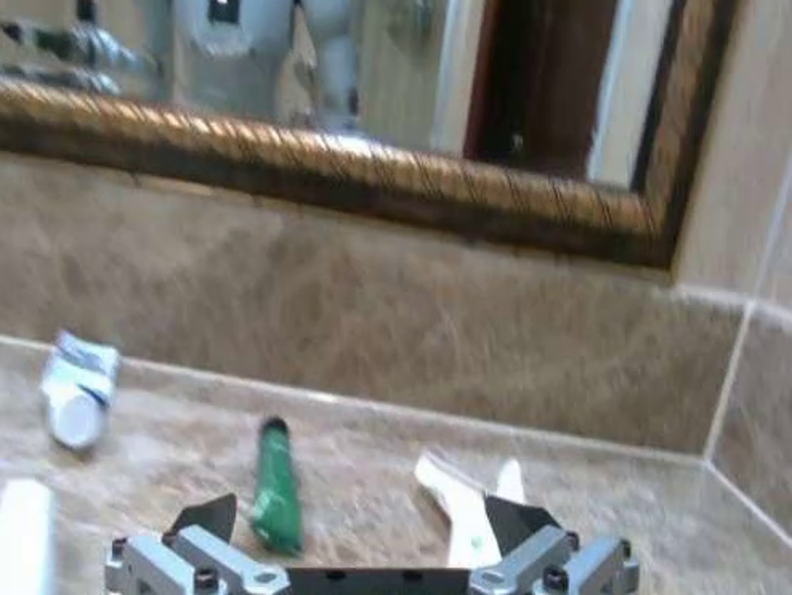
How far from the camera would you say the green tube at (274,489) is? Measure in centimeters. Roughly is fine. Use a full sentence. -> The green tube at (274,489) sits 33 centimeters from the camera.
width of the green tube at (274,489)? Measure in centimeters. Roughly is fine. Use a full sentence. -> From the image, the width of the green tube at (274,489) is estimated at 3 centimeters.
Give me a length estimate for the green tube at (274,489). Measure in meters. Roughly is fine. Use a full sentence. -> At full length, the green tube at (274,489) measures close to 0.09 meters.
